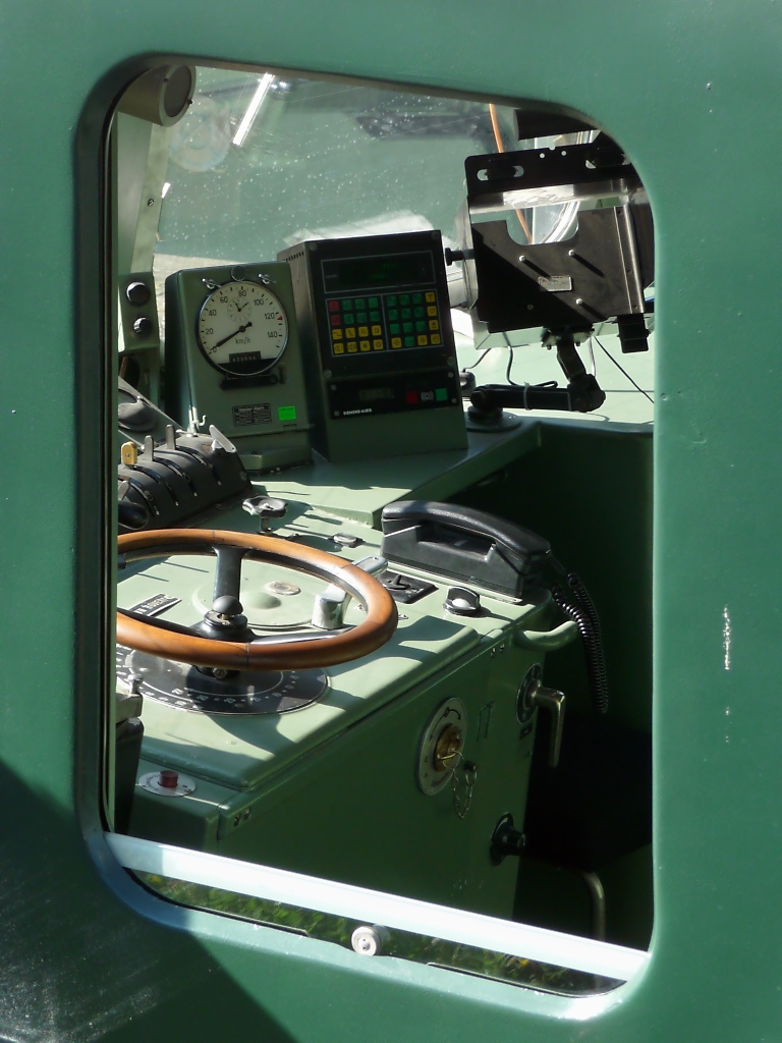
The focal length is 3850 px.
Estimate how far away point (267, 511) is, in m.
4.918
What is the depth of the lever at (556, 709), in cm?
484.5
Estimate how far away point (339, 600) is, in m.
4.731
